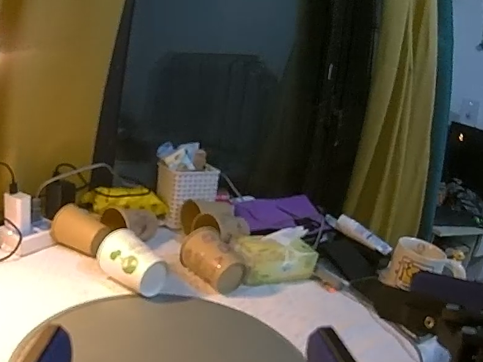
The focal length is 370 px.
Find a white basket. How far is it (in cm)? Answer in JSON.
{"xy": [176, 186], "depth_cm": 70.1}
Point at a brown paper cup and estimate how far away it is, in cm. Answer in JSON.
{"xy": [77, 230], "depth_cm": 57.0}
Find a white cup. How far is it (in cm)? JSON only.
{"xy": [414, 255], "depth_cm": 53.5}
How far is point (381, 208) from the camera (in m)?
1.17
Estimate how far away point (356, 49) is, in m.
1.10
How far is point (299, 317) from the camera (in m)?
0.49
